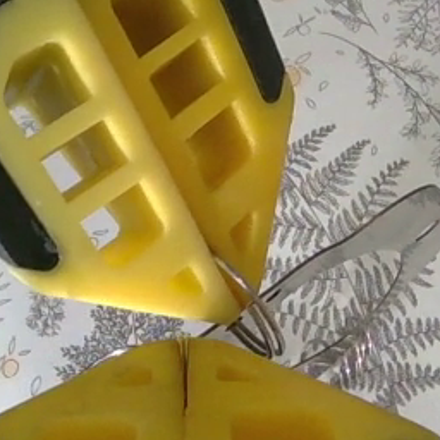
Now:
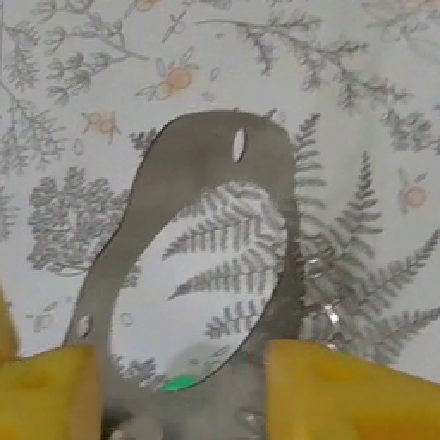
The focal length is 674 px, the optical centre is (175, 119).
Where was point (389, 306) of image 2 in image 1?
[415, 354]
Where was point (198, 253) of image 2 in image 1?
hidden
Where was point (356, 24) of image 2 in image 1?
out of view
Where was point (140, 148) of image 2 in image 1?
hidden
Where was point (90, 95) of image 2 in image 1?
hidden
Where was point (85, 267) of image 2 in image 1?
hidden
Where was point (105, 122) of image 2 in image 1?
hidden
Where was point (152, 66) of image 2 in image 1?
hidden
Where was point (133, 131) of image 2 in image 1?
hidden
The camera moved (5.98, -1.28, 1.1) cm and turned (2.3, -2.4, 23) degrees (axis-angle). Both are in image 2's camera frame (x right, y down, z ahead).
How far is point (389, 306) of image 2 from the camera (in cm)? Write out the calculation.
Match in image 1: (415, 354)
Lens distortion: small
With the camera's turn undone = (415, 354) rotated by (-2.3, 2.4, -23) degrees = (531, 266)
Disparity in x = 531 - 389 = 142 px
Pixels from centre = 531 - 175 = 356 px
Depth = (focal length * move right - pixels from centre * move ahead) / disparity = (674 * 5.98 - 356 * 1.1) / 142 = (4030.52 - 391.6) / 142 = 3638.92 / 142 = 25.6 cm
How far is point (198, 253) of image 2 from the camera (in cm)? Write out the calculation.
Match in image 1: hidden, so can't triangulate
Estimated depth ≈ 29.0 cm
